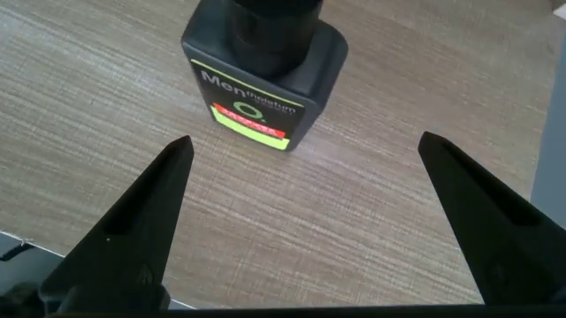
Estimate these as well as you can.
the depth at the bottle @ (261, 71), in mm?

That's 116 mm.

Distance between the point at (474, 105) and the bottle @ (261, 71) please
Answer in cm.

They're about 21.3 cm apart.

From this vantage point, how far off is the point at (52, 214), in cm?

Close to 18.6 cm.

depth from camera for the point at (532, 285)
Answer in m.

0.066 m, roughly.

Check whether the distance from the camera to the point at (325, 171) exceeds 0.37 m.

Nope.

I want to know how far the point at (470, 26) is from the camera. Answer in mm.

Estimated at 254 mm.

